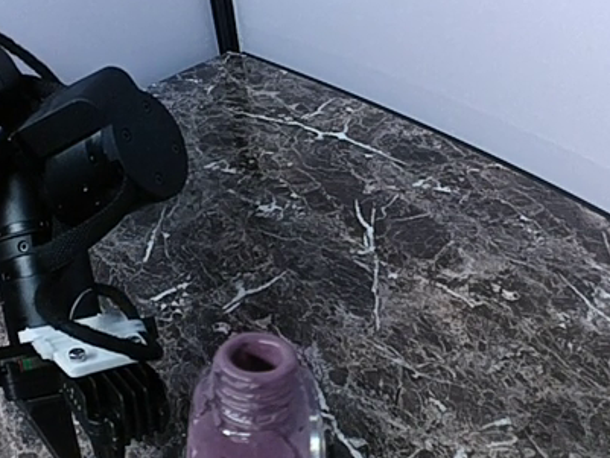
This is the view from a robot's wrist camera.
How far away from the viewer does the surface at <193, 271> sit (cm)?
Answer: 49.7 cm
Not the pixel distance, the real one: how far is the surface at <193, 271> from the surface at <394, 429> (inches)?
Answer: 9.6 in
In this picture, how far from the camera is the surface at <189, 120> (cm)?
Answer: 71.7 cm
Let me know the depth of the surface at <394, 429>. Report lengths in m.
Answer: 0.362 m
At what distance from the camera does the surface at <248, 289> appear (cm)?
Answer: 47.4 cm
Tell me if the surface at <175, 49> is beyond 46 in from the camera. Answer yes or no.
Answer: no
